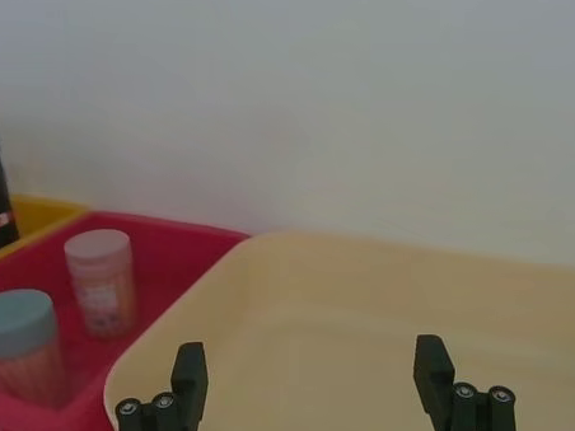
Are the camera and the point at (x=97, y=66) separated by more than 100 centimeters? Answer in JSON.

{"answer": false}

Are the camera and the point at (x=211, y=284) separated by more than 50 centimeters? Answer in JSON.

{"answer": false}

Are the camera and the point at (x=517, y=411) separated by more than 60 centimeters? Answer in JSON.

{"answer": false}

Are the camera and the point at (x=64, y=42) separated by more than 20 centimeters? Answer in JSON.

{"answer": true}

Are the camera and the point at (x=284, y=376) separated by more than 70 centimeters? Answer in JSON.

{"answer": false}

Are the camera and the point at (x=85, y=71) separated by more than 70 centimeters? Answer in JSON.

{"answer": false}

